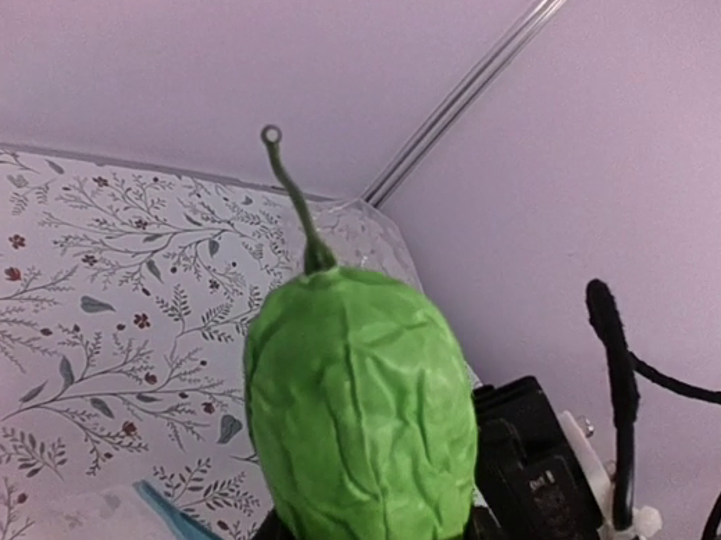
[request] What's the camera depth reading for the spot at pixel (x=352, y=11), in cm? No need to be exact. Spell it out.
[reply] Fifty-six centimetres.
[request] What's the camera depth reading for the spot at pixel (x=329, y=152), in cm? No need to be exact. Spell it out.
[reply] Seventy-six centimetres.
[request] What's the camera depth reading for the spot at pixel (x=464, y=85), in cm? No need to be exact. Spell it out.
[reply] Seventy-nine centimetres.
